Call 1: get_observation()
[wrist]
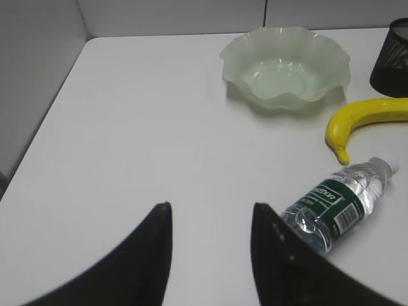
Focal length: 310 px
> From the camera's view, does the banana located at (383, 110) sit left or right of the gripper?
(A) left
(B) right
B
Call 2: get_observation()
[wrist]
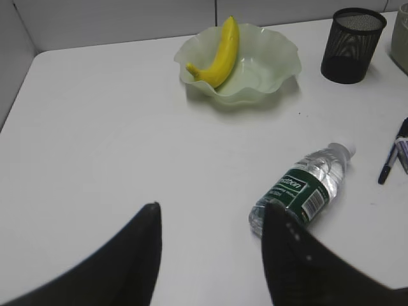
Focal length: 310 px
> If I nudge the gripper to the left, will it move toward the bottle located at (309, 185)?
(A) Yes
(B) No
B
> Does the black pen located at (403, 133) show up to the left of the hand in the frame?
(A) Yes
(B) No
B
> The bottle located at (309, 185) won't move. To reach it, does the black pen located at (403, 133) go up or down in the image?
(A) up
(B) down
B
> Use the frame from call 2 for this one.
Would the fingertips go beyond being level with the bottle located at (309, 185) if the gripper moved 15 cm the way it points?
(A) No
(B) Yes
A
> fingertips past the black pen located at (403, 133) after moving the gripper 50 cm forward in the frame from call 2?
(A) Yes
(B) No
A
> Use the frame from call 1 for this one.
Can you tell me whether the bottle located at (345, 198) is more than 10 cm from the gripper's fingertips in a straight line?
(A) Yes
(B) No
A
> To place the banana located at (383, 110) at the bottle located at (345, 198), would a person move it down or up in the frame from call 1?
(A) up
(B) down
B
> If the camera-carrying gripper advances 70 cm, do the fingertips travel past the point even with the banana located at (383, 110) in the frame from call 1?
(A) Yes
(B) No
A
